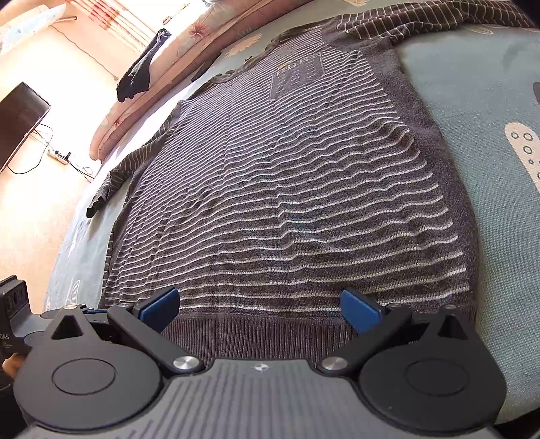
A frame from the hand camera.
i need the depth for the spot at pixel [381, 42]
Answer: 8.7 in
Say how far the spot at pixel [227, 339] is from the spot at pixel [358, 26].
Answer: 17.2 in
So how far away from us is the spot at pixel [303, 69] in this picture?
Answer: 12.3 in
The spot at pixel [384, 297] and the spot at pixel [227, 339]: which of them is farther from the lens?
Answer: The spot at pixel [227, 339]
Depth check: is the spot at pixel [358, 26] in front of the spot at pixel [171, 151] from the camera's point of view?
Answer: Yes
From the camera's point of view, is the spot at pixel [154, 155] more than 9.8 in away?
Answer: Yes
